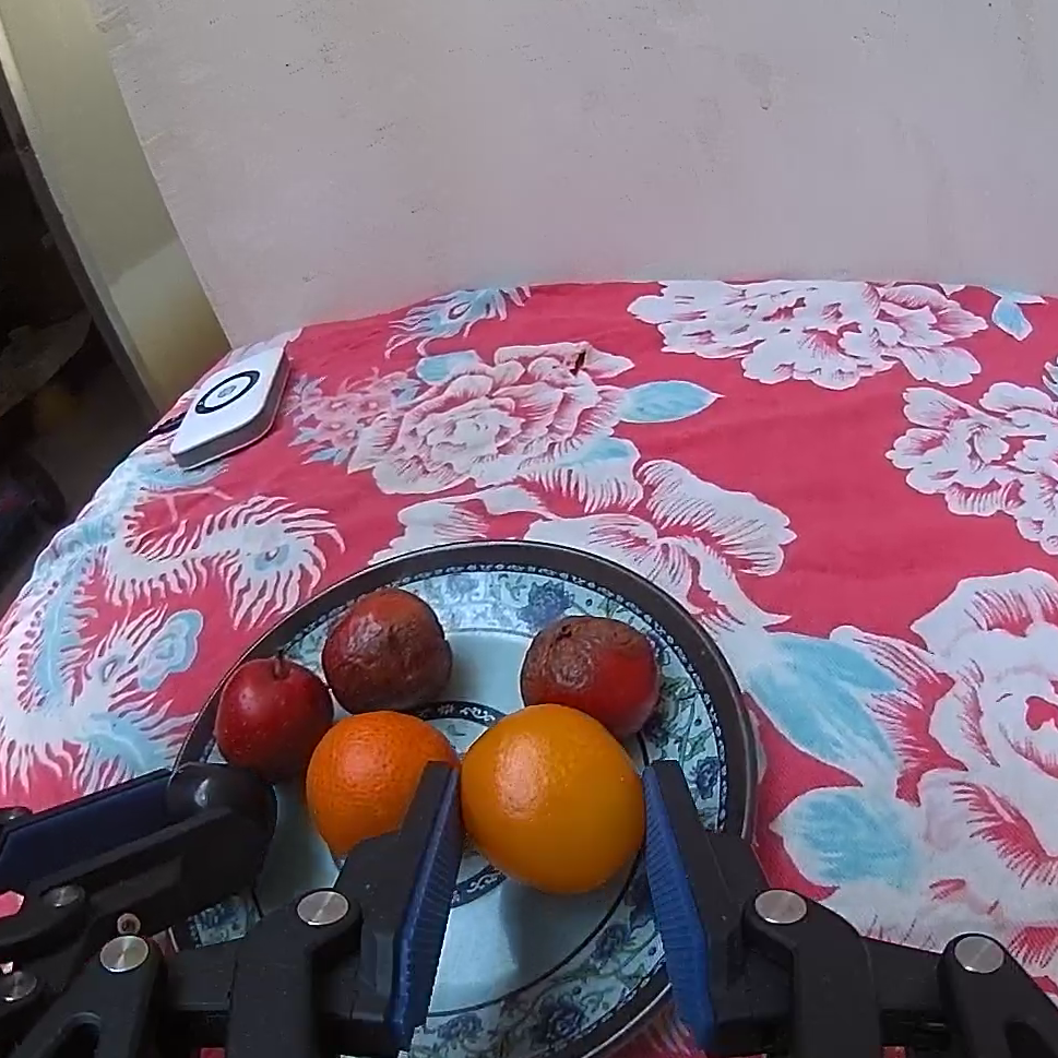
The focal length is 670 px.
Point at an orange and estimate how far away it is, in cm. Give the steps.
Location: (551, 798)
Endpoints: (490, 727), (614, 872)
Apparent span = sqrt((614 - 490)^2 + (872 - 727)^2) = 191 px
Actual span ≈ 3.4 cm
Depth = focal length * actual span / apparent span = 670 * 3.4 / 191 = 11.9 cm
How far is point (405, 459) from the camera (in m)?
0.260
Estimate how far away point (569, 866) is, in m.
0.110
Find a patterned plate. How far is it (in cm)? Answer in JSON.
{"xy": [545, 981], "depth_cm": 11.9}
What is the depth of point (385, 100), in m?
0.276
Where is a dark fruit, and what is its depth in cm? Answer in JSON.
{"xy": [388, 655], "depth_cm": 15.5}
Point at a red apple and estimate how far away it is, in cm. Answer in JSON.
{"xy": [272, 714], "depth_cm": 14.8}
